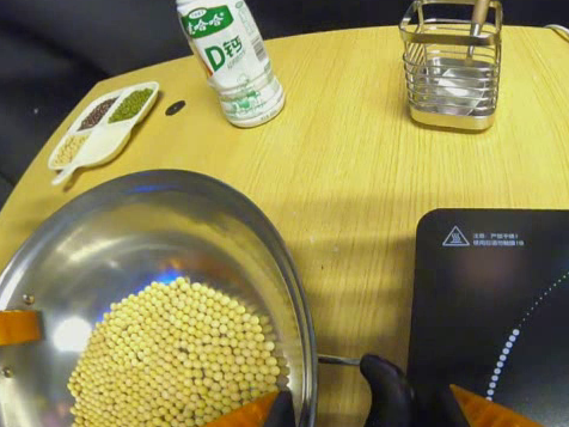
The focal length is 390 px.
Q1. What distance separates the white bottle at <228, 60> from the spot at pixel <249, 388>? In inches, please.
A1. 11.5 inches

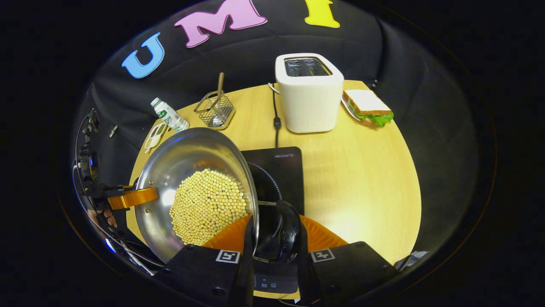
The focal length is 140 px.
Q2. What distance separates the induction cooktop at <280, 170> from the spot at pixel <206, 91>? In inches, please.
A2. 27.4 inches

